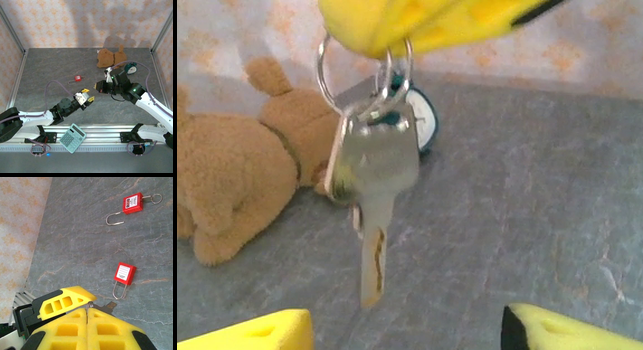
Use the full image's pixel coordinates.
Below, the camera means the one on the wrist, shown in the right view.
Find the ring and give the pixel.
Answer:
(323,85)

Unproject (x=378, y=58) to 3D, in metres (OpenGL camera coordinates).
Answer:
(-0.006, 0.023, -0.088)

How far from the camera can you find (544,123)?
56.2cm

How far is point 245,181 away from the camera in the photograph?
42.5cm

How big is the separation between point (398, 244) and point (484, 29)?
0.333 m

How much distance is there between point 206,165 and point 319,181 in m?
0.138

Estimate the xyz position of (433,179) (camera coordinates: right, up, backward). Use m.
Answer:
(0.026, -0.005, -0.500)

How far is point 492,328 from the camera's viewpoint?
31.7 cm

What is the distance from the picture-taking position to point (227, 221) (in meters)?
0.415

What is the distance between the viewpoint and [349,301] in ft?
1.192

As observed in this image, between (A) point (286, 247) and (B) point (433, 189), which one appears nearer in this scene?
(A) point (286, 247)

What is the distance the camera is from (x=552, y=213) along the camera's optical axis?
1.353 ft

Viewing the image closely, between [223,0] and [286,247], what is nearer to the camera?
[286,247]

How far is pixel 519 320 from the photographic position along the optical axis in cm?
8.2

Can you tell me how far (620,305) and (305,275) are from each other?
25.8 cm

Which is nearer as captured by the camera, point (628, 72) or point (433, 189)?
point (433, 189)

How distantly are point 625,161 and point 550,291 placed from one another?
200 millimetres

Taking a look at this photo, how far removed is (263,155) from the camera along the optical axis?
1.459 ft
